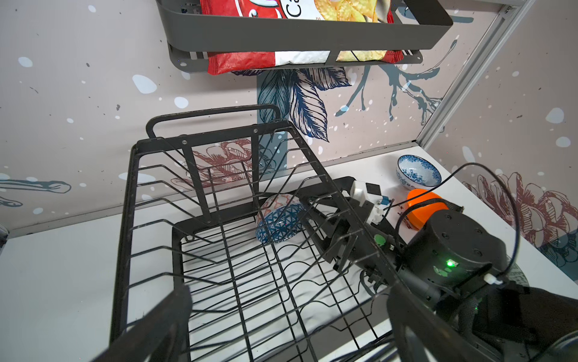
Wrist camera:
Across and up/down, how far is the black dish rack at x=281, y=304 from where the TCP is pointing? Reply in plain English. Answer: To line the gripper up with the black dish rack at x=281, y=304, it should move 1 cm to the left and 25 cm down.
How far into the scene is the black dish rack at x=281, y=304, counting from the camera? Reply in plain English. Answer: From the lens, the black dish rack at x=281, y=304 is about 35 cm away.
